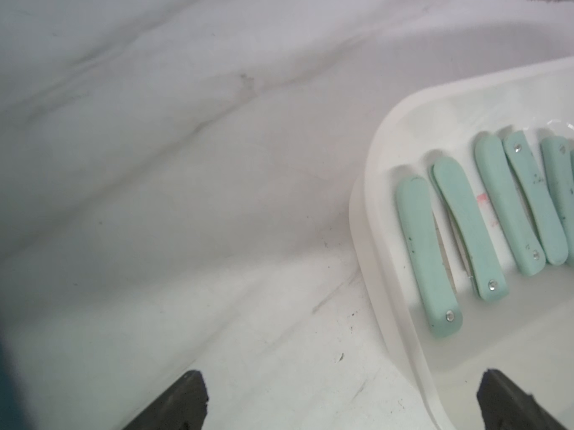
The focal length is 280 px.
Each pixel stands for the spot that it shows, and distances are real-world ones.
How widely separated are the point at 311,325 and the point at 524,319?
0.15 m

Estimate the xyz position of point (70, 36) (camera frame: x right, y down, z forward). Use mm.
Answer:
(-107, -85, 169)

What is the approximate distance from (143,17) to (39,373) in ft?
0.57

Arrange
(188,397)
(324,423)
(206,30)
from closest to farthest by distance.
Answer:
1. (188,397)
2. (324,423)
3. (206,30)

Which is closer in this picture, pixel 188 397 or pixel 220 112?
pixel 188 397

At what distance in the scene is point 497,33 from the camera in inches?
8.01

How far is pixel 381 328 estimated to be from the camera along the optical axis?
0.515 ft

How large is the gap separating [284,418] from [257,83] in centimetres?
17.6

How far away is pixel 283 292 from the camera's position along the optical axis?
0.16 meters

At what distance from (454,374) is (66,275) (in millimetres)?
215

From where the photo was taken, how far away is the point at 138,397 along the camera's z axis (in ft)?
0.48

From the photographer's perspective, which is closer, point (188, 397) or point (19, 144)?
point (188, 397)

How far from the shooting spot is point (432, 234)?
0.527ft

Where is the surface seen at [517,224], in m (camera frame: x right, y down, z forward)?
(0.156, 0.006, 0.169)

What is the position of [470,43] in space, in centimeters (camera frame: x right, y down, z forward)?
(14.0, -12.3, 19.9)

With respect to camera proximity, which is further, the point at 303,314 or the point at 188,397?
the point at 303,314

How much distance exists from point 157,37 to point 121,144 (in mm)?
61

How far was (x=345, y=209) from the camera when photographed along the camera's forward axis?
170 millimetres

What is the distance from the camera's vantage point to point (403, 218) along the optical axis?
164 millimetres

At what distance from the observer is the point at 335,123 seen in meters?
0.18

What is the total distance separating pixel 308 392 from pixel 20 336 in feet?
0.44

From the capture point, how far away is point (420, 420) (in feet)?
0.51

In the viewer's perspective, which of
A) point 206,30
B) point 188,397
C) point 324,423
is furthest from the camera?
point 206,30
